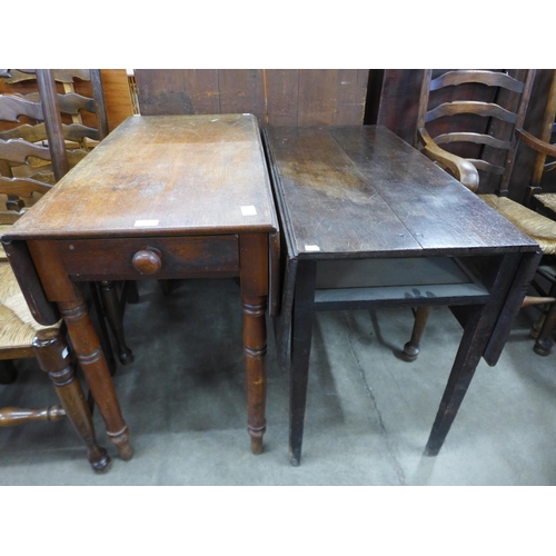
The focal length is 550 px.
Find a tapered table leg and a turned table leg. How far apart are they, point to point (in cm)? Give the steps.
Tapered table leg: pixel (300, 357), depth: about 162.4 cm
Turned table leg: pixel (255, 329), depth: about 161.9 cm
Offset across the image: about 15.7 cm
Depth offset = 162.4 - 161.9 = 0.5 cm
Straight-line distance = sqrt(offset across the image^2 + depth offset^2) = sqrt(15.7^2 + 0.5^2) = 15.7 cm
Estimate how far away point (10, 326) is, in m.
1.630
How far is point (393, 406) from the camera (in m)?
2.153
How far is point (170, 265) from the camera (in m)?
1.438
